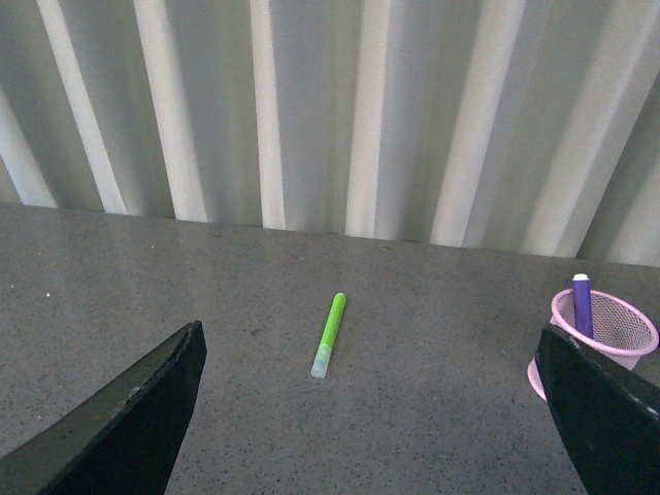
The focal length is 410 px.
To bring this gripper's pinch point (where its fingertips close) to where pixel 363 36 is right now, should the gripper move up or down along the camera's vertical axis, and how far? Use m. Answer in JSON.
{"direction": "up", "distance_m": 0.300}

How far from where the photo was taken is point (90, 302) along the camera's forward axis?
52.5 centimetres

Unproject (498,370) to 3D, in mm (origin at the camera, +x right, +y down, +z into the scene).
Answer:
(187, 130, 454)

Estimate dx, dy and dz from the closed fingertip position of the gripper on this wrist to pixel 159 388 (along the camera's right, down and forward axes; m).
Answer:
(-0.041, 0.004, -0.024)

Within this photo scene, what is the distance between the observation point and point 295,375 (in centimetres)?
43.6

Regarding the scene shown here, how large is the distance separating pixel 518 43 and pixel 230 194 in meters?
0.489

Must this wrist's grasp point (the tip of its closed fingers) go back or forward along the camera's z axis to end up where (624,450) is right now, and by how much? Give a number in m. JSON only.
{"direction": "back", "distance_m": 0.028}

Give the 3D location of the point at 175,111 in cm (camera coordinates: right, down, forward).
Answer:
(-22.7, -20.9, 60.4)

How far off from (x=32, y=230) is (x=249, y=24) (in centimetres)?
48.6

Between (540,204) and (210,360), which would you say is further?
(540,204)

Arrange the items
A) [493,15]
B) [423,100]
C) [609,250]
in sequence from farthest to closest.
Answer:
1. [609,250]
2. [423,100]
3. [493,15]

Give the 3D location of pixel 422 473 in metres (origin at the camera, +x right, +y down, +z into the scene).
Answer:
(0.079, 0.188, 0.349)

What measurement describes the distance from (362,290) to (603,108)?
1.310 feet

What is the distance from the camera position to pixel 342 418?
0.394 meters

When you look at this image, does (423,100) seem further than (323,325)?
Yes

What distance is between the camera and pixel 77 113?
627 mm

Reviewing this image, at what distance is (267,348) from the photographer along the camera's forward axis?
46.8 cm

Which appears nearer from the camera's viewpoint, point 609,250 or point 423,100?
point 423,100

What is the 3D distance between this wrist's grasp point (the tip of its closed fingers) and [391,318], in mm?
429

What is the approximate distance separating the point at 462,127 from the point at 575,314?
0.984ft

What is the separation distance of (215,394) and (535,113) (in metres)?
0.563

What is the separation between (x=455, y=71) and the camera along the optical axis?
22.01 inches

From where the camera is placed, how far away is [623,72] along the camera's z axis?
0.509 m

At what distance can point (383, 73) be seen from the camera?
1.753 ft

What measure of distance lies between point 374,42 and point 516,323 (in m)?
0.400

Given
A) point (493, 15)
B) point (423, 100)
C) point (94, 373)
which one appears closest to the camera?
point (94, 373)

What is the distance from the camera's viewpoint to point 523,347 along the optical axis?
48.8 centimetres
